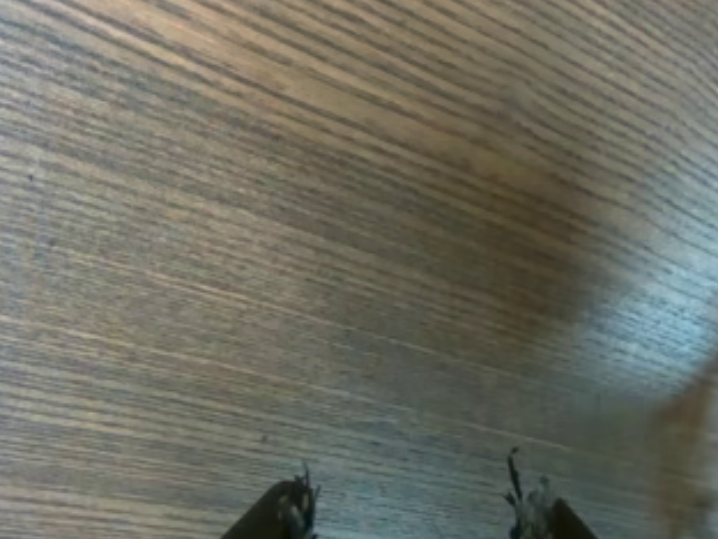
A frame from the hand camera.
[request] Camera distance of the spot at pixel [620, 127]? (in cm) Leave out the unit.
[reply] 16.2
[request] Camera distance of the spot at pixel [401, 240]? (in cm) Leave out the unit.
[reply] 15.6
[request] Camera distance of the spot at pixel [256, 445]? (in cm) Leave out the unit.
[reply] 16.4
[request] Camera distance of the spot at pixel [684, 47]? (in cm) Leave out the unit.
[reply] 15.9
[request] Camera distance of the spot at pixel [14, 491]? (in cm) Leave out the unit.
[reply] 15.2
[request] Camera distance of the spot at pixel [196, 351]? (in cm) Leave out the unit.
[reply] 15.2
